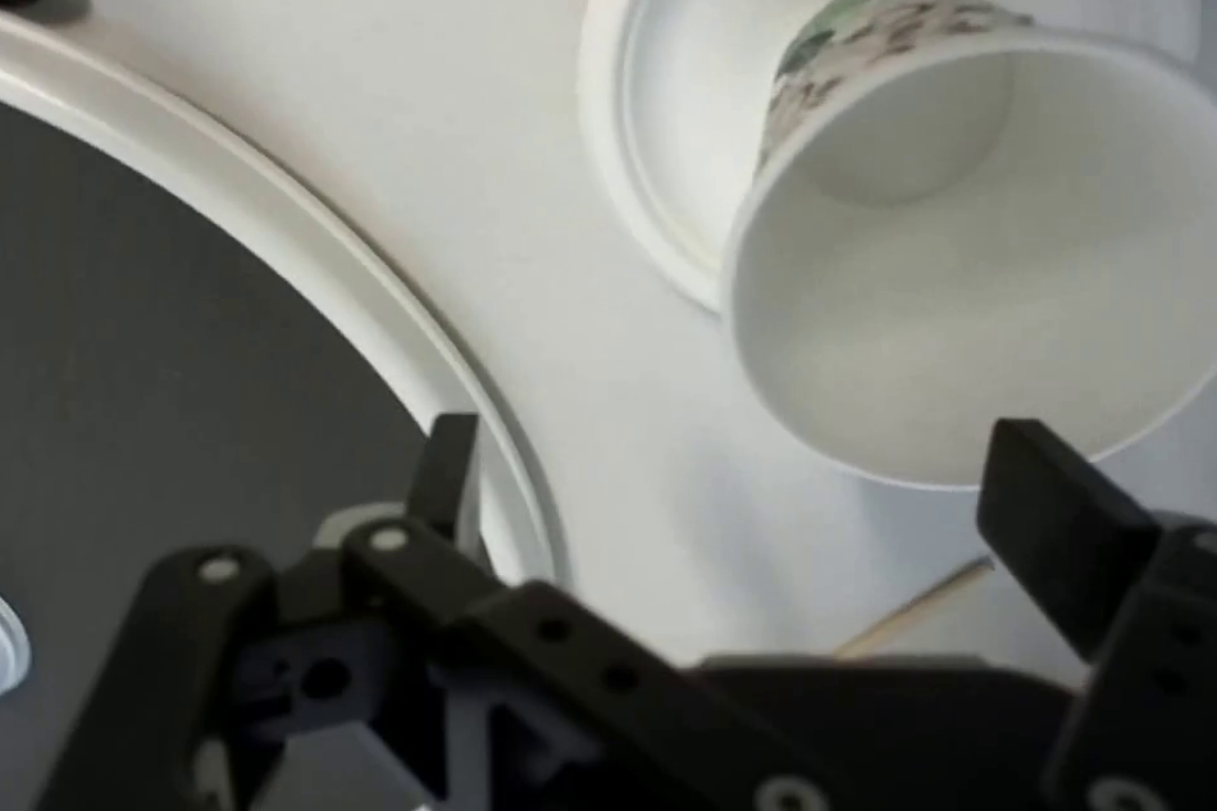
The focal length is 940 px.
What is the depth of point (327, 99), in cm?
28.3
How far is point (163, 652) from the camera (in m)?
0.094
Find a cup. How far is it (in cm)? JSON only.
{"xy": [908, 236], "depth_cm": 26.3}
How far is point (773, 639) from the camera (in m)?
0.376
